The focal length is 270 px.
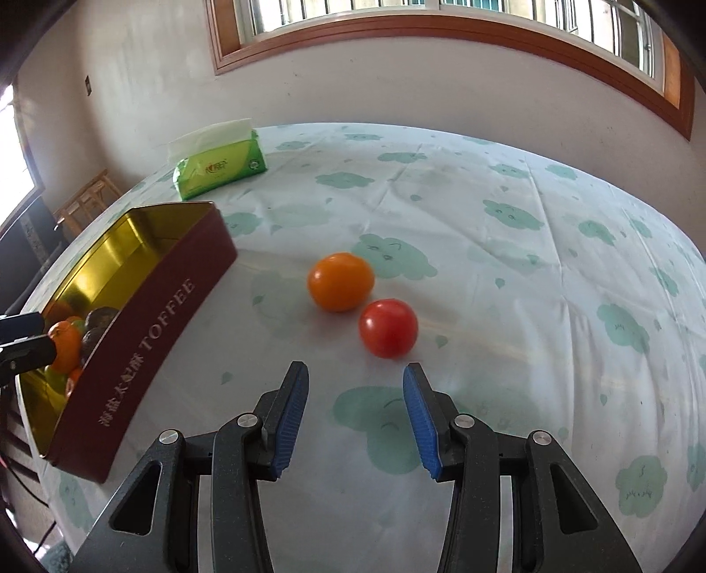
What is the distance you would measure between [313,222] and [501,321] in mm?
175

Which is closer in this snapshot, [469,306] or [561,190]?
[469,306]

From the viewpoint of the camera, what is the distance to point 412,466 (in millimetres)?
107

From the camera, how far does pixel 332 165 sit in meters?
0.33

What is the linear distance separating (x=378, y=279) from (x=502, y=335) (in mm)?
89

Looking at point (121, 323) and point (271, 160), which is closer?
point (121, 323)

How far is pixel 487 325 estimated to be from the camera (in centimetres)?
15.2

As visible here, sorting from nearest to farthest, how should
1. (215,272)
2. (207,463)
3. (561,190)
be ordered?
1. (207,463)
2. (215,272)
3. (561,190)

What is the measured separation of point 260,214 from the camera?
25.7cm

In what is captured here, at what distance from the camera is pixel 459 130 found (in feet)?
1.84

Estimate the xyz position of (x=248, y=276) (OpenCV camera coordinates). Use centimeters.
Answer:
(-8.1, -1.7, 19.8)

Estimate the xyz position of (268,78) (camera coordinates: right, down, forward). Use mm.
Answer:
(-278, -721, 636)

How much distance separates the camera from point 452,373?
135 mm

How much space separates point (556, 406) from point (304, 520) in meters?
0.14

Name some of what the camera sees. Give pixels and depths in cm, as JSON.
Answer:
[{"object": "red tomato", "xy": [388, 327], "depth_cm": 13.2}, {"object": "green tissue pack", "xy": [221, 170], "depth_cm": 30.7}, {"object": "toffee tin", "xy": [146, 335], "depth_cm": 13.6}, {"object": "cloud-print tablecloth", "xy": [486, 273], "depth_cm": 17.9}, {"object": "orange tomato", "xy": [341, 281], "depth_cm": 15.0}]

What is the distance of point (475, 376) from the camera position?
0.434ft

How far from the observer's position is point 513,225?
0.709 ft

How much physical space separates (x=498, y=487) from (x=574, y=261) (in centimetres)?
22.3
